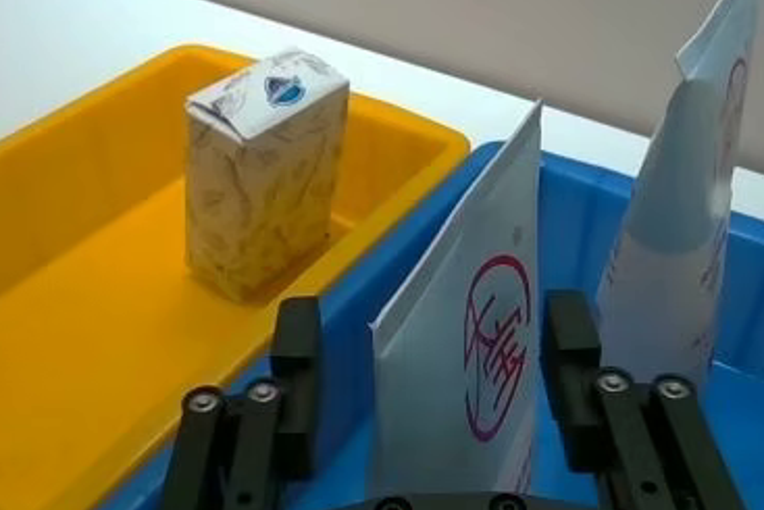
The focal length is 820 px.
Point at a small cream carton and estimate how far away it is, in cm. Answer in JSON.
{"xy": [265, 128], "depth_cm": 29.1}
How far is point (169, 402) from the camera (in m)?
0.230
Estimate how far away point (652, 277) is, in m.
0.228
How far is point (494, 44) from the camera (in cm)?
49.0
